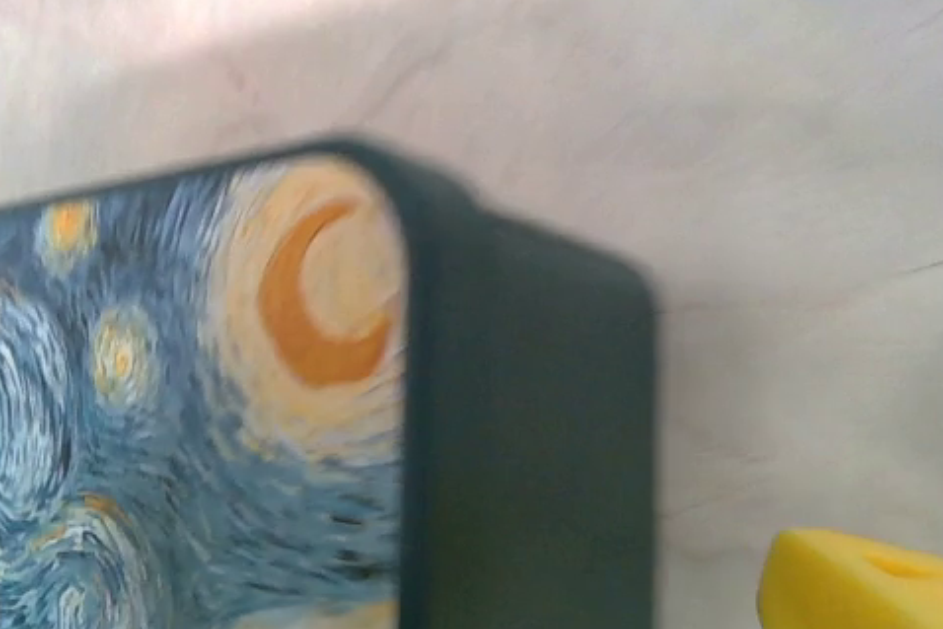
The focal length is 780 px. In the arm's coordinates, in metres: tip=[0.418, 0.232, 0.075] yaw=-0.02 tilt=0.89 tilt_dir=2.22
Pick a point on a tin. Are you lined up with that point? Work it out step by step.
Tin: at (271, 460)
Where the gripper would land, going straight down: (372, 576)
Offset right in the picture ≈ -0.003 m
Offset up in the picture ≈ 0.014 m
Picture right, in the arm's axes = (cos(yaw), sin(yaw)) = (cos(-0.02), sin(-0.02)) = (1.000, -0.020)
Picture up, in the arm's axes = (-sin(yaw), cos(yaw)) = (0.020, 1.000)
Move = offset right × picture right + offset up × picture up = -0.003 × (1.000, -0.020) + 0.014 × (0.020, 1.000) = (-0.003, 0.014) m
Target = tip + move = (0.418, 0.232) + (-0.003, 0.014) = (0.415, 0.246) m
Length of the move = √((-0.003)² + 0.014²) = 0.014 m
Lined up (within 0.02 m)? 0.014 < 0.02, so yes
